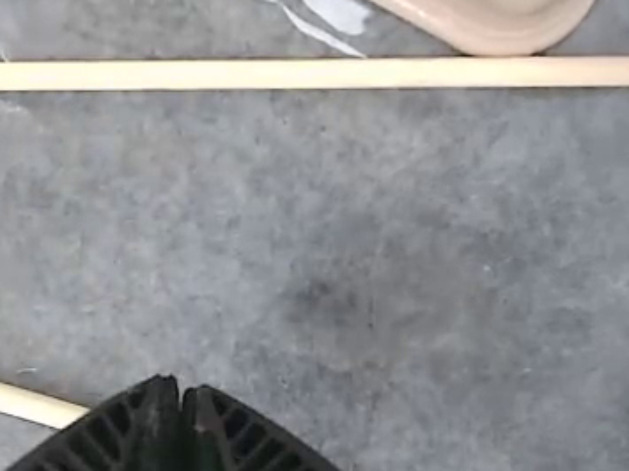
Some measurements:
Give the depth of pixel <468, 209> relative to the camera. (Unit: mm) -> 167 millimetres
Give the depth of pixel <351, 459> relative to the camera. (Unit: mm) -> 164 millimetres
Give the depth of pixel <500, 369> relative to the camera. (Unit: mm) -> 165 millimetres
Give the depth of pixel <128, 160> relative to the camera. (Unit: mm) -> 165 millimetres
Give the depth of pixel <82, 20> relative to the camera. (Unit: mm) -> 166 millimetres
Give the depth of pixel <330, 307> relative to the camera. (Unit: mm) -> 165 millimetres
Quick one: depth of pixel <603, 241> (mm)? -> 167 millimetres
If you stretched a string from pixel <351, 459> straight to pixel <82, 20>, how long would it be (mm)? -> 107 millimetres
